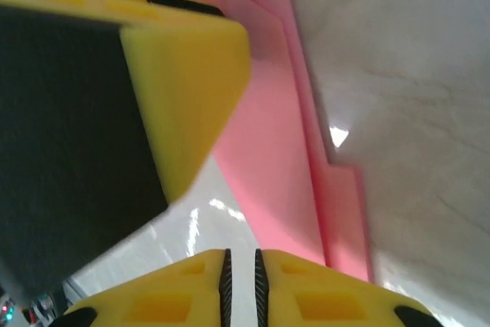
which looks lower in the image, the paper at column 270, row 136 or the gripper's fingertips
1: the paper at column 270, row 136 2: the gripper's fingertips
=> 2
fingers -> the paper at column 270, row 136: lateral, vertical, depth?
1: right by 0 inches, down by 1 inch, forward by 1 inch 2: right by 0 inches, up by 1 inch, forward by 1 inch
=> 2
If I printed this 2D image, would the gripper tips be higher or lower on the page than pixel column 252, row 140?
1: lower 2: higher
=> 1
